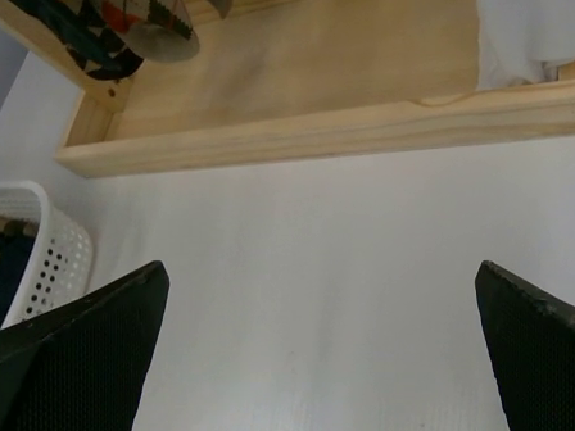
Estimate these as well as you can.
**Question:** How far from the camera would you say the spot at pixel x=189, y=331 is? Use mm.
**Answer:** 480 mm.

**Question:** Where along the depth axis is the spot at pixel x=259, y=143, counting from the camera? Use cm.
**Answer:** 48.5 cm.

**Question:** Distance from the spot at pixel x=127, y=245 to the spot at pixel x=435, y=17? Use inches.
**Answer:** 15.9 in.

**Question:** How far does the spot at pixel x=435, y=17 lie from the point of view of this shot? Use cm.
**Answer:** 48.3 cm.

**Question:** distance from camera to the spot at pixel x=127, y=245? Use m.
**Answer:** 0.568 m.

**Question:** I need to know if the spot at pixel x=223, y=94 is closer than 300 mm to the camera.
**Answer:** No.

